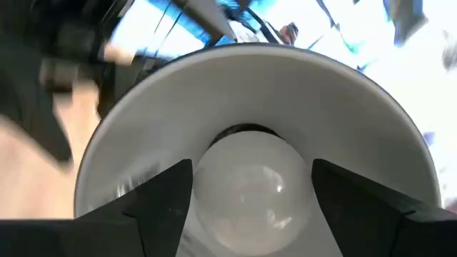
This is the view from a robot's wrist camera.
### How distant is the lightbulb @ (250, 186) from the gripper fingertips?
approximately 1.0cm

